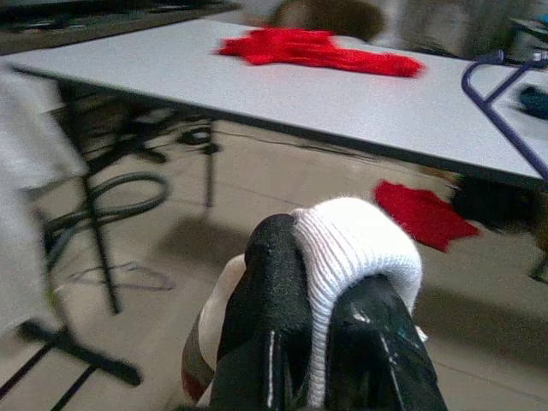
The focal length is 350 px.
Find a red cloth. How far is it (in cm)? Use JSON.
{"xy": [297, 46], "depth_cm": 74.5}
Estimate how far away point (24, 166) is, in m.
0.552
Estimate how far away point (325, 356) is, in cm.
6.2
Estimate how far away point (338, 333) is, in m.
0.060
